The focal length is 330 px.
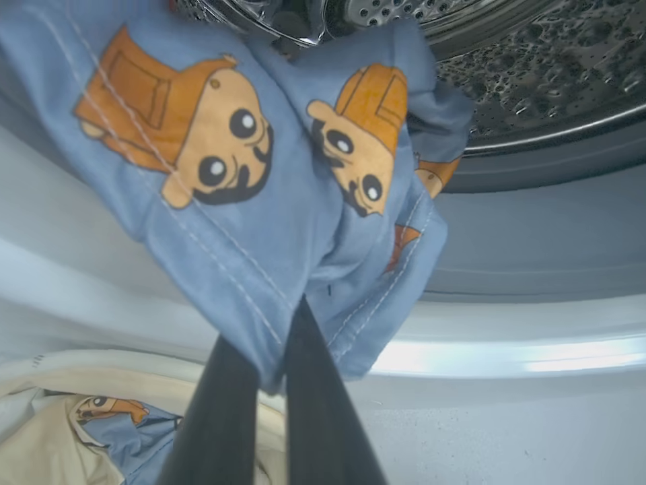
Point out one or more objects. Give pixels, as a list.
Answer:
- grey ring (556, 229)
- drum (556, 73)

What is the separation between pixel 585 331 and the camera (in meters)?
0.20

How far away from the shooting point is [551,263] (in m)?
0.17

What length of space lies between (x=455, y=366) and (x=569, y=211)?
110 mm

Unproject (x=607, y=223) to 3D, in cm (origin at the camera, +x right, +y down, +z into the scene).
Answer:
(12.8, -0.8, 16.3)

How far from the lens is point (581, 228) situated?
0.17m

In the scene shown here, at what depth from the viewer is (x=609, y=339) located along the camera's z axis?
0.675 feet

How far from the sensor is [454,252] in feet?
0.61

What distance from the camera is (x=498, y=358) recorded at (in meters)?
0.22

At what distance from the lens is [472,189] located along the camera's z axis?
0.21 meters

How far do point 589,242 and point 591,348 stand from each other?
0.280 ft

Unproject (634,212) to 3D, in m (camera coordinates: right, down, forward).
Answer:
(0.136, -0.013, 0.157)

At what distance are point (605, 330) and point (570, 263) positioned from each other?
66mm

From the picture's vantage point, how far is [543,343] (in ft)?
0.71

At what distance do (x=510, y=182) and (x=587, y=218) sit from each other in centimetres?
4.2
